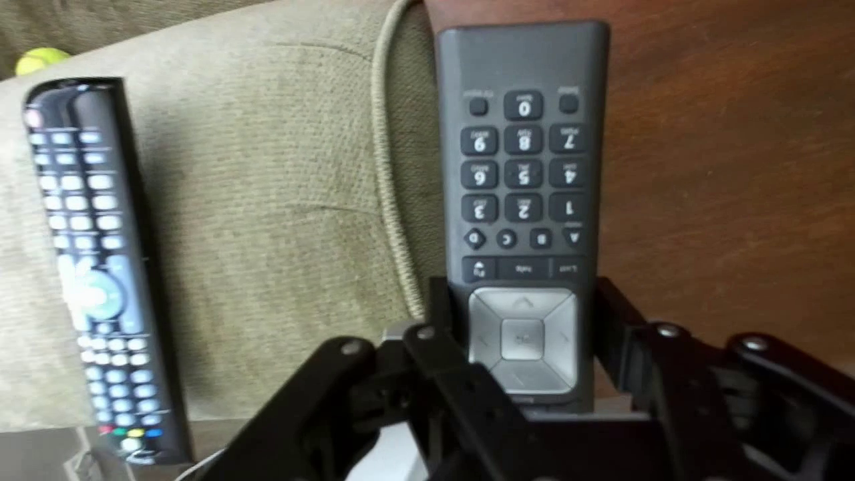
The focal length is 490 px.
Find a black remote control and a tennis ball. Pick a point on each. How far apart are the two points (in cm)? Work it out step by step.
Black remote control: at (521, 71), depth ≈ 14.2 cm
Tennis ball: at (34, 57), depth ≈ 53.4 cm
Gap in the image plane ≈ 48.2 cm
Depth gap = 53.4 - 14.2 = 39.2 cm
Distance = sqrt(gap in the image plane^2 + depth gap^2) = sqrt(48.2^2 + 39.2^2) = 62.1 cm
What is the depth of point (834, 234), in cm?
31.0
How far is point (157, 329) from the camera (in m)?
0.256
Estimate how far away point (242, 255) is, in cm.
25.9
